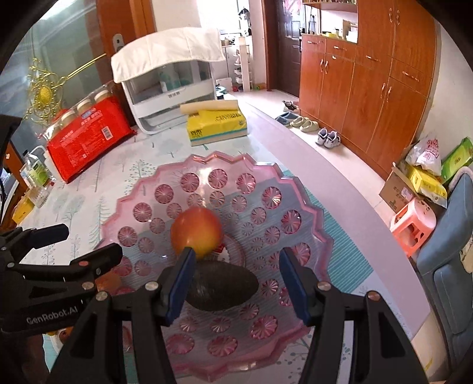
Report the depth value at the red-orange apple.
about 18.9 cm
Could a parallel gripper set to 4 cm close around the red-orange apple? Yes or no?
no
I want to know how far the dark avocado is from the camera.
about 16.2 cm
